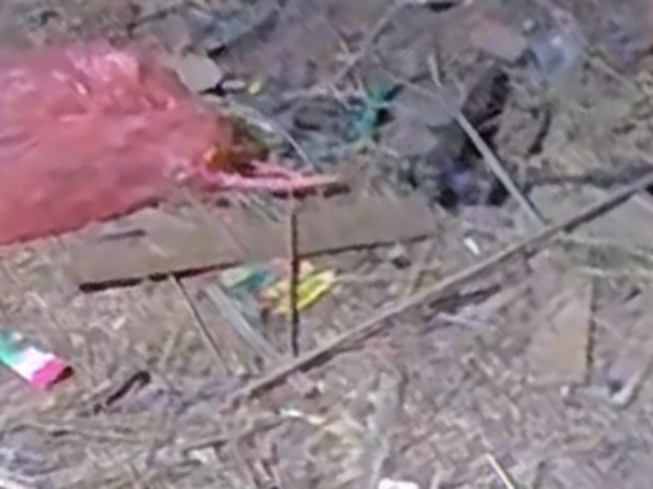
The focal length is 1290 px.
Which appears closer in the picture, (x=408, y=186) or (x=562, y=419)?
(x=562, y=419)

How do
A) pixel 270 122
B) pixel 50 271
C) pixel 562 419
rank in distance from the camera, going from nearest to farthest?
pixel 562 419 < pixel 50 271 < pixel 270 122

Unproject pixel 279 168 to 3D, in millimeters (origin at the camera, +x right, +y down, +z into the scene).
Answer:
(-49, -79, 1335)

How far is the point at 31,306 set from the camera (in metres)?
1.197

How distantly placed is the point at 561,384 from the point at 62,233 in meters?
0.496

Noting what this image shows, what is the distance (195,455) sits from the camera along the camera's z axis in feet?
3.533

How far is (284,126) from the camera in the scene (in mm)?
1432

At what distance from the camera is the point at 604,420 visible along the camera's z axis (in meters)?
1.097

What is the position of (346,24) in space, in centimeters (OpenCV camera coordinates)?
(2.4, -26.8, 157.8)

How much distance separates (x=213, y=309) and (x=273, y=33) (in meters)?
0.482

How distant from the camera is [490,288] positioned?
121.4cm

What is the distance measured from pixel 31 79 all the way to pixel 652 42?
69.0 centimetres

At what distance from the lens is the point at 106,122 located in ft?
4.186

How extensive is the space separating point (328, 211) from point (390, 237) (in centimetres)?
7.0

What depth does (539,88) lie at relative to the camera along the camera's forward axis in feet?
4.734

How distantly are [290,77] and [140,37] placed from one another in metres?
0.180

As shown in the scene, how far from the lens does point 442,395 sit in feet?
3.715

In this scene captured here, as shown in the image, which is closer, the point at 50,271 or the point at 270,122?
the point at 50,271

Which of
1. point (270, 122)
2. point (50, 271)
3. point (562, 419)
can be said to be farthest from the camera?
point (270, 122)

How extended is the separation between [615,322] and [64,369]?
0.496m

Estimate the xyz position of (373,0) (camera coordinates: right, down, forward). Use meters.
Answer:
(0.058, -0.302, 1.608)

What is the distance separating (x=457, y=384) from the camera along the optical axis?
113.9cm

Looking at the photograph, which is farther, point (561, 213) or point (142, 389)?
point (561, 213)
